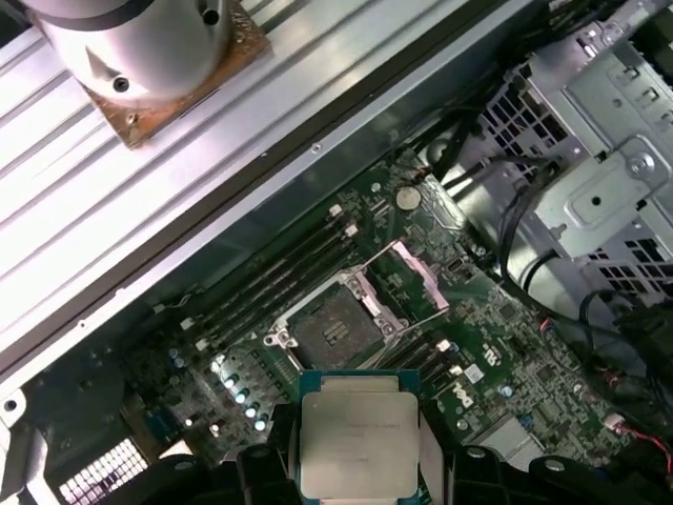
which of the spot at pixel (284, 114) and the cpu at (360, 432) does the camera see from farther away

the spot at pixel (284, 114)

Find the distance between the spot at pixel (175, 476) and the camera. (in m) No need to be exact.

0.10 m

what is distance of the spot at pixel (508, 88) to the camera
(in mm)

294 mm

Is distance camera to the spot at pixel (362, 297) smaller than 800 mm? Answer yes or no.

yes

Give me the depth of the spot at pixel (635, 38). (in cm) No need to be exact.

27 cm

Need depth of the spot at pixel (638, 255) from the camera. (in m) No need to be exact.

0.29 m

